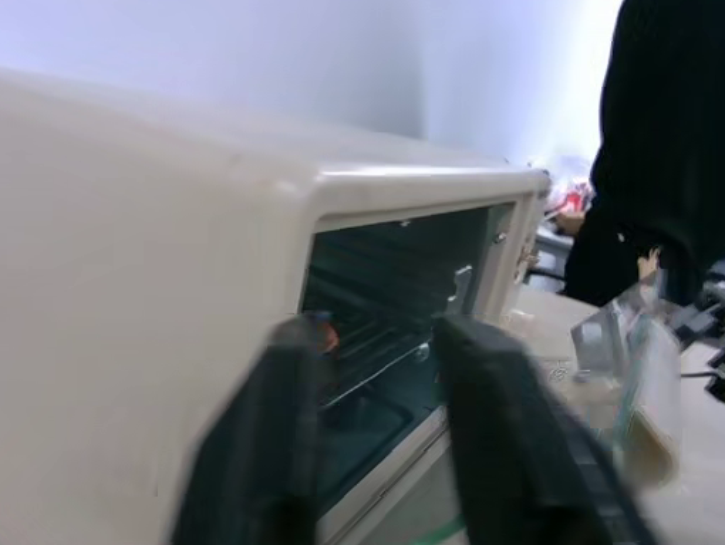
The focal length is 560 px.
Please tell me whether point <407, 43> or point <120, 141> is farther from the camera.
point <407, 43>
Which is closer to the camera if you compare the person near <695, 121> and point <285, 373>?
point <285, 373>
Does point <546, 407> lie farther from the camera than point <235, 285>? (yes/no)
No.
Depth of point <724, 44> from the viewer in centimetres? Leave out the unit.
87.3
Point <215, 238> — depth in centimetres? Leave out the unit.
12.4
